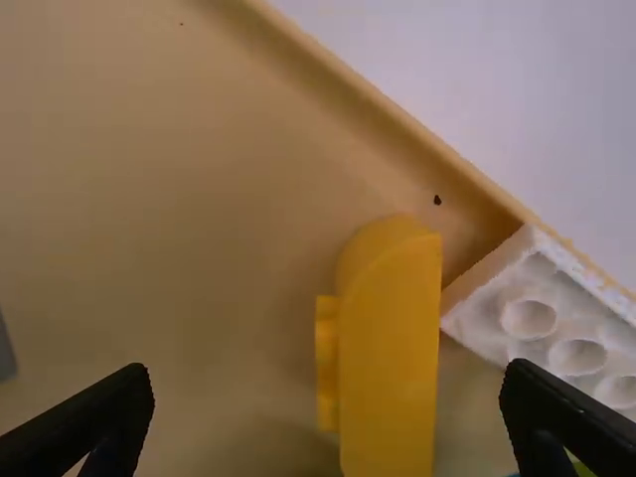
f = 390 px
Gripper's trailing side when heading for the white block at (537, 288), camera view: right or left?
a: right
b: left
b
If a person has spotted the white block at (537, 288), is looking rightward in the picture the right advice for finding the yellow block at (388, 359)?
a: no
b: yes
a
